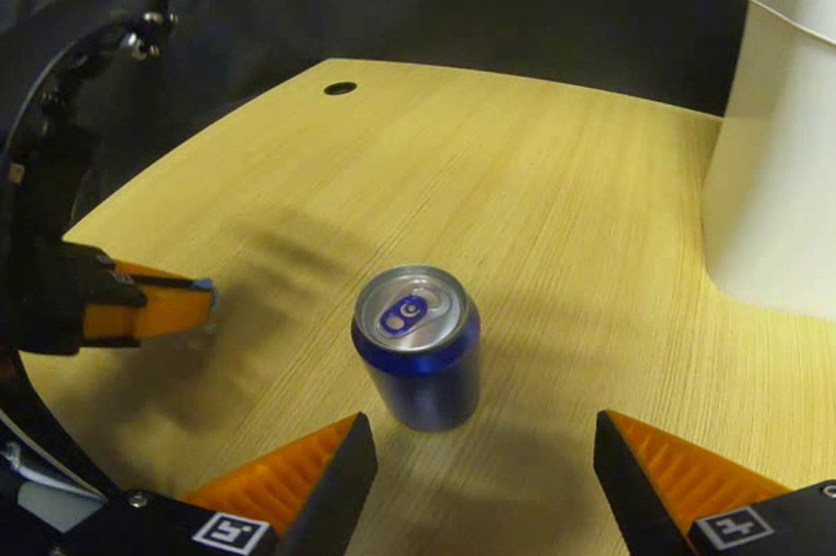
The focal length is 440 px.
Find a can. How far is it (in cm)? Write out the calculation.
Location: (415, 315)
Opposite edges: (356, 347), (477, 347)
Size in pixels = 477 - 356 = 121 px
Actual size: about 5.0 cm
Distance = focal length * actual size / size in pixels = 440 * 5.0 / 121 = 18.2 cm
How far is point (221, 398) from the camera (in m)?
0.24
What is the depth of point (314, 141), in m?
0.48
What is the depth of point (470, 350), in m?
0.18
